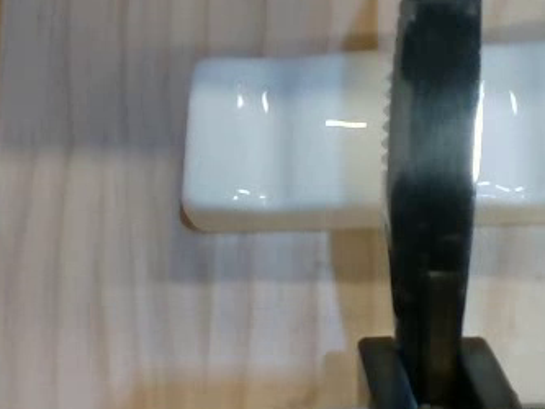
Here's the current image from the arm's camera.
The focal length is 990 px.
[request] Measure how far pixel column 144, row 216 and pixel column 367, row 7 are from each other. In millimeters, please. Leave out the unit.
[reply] 83
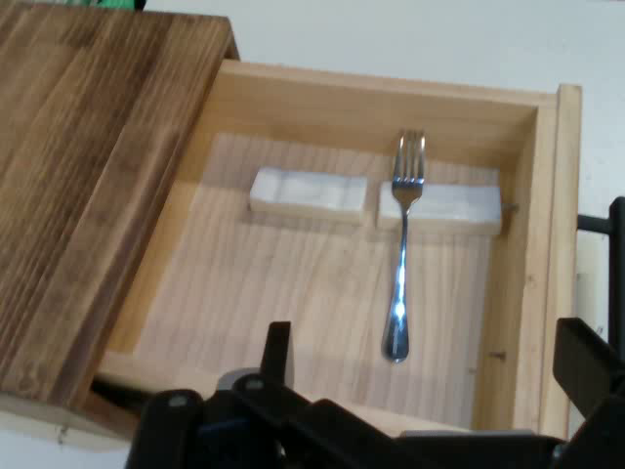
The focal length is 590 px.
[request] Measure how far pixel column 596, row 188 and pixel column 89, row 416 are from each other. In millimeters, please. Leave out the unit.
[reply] 470
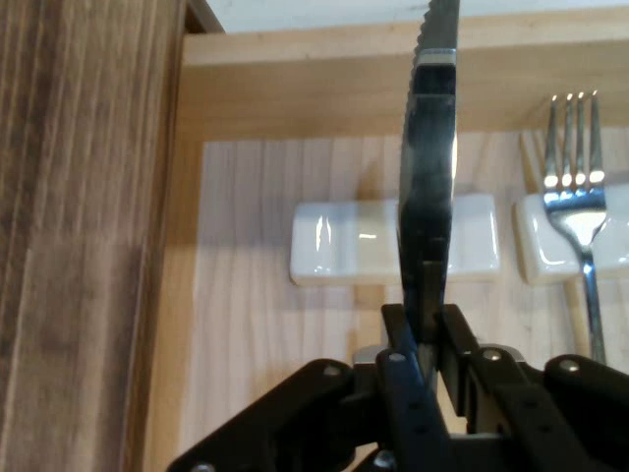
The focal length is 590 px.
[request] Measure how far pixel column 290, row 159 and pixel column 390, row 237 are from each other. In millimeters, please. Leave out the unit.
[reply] 82
